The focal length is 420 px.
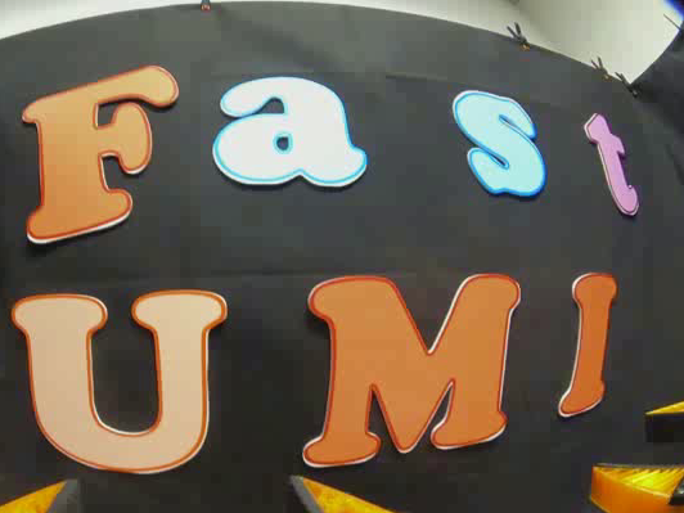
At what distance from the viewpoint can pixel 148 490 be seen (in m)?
0.398

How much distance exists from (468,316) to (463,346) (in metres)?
0.048

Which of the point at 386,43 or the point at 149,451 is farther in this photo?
the point at 386,43

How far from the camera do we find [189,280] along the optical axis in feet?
1.599

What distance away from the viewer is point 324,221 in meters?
0.559

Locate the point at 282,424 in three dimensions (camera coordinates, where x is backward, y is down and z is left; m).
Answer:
(-0.473, 0.240, 0.064)

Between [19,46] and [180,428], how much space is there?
856mm

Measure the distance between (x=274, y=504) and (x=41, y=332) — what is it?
16.50 inches

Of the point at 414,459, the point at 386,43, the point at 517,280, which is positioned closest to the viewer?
the point at 414,459

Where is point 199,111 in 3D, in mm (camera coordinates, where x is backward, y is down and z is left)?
(-567, -259, 197)

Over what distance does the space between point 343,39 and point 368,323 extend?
23.94 inches

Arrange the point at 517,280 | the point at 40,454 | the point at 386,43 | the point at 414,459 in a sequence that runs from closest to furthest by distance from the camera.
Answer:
the point at 40,454 → the point at 414,459 → the point at 517,280 → the point at 386,43

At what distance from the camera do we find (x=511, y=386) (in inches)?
22.96

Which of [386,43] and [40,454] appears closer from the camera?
[40,454]

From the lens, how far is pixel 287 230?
54.0 cm

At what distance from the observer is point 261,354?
48.7 cm

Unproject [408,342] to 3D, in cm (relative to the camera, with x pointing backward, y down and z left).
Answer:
(-54.2, 12.6, -9.5)

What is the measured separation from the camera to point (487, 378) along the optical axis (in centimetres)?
56.9

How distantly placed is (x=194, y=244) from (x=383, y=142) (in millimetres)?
347

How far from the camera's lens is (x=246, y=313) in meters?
0.494

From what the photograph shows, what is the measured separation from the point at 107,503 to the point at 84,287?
1.128 ft

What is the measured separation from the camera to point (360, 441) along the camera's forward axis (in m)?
0.495

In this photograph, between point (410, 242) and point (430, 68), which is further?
point (430, 68)
